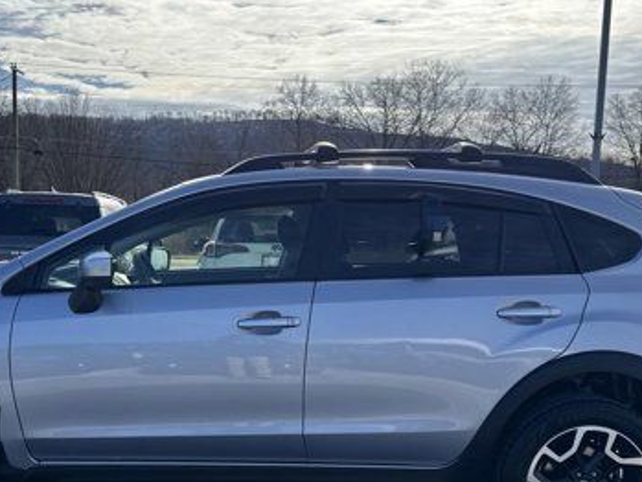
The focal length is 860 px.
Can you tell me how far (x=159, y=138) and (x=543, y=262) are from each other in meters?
53.0

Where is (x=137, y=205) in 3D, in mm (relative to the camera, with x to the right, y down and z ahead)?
(-882, -173, 4079)

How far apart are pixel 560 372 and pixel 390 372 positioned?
2.51 feet

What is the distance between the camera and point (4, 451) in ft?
12.5

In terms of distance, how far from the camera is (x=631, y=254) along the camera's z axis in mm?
4168

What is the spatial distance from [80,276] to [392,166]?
1.67m

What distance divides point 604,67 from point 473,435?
1206 cm

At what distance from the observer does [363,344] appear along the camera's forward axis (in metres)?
3.86

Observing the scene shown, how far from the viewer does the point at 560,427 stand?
3.96m

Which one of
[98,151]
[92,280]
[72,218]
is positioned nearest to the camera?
[92,280]

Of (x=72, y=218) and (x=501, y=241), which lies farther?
(x=72, y=218)

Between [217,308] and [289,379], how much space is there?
46 cm

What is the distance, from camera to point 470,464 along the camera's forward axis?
13.0ft

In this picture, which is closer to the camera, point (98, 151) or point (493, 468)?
point (493, 468)

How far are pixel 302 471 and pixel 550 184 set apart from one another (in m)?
1.83

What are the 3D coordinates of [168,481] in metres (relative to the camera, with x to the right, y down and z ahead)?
(-0.71, 1.12, 3.89)

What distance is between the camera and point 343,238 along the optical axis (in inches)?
160

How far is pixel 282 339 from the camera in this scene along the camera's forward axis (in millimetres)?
3833

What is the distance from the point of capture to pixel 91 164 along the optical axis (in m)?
53.7

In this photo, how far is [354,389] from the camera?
153 inches

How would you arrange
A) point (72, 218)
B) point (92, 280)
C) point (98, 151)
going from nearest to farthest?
point (92, 280) < point (72, 218) < point (98, 151)

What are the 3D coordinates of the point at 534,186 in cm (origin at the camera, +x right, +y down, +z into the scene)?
(102, -25, 429)

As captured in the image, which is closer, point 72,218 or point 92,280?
point 92,280
